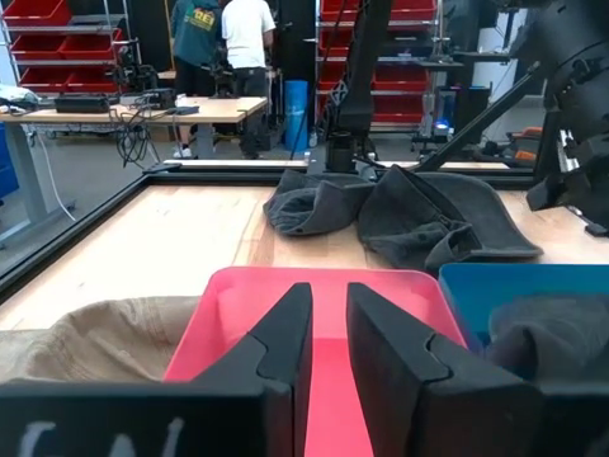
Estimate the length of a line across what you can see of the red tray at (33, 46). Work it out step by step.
Actual size ≈ 55.3 cm
Opposite edges: (12, 47), (58, 47)
Size in pixels = 58 − 12 = 46 px
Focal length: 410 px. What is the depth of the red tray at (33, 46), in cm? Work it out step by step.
Distance from the camera = focal length × actual size ÷ size in pixels = 410 × 55.3 ÷ 46 = 492.9 cm
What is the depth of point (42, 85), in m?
4.972
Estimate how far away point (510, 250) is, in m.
0.489
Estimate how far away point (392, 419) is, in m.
0.072
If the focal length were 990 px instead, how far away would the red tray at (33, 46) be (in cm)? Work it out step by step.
Distance from the camera = focal length × actual size ÷ size in pixels = 990 × 55.3 ÷ 46 = 1190.2 cm
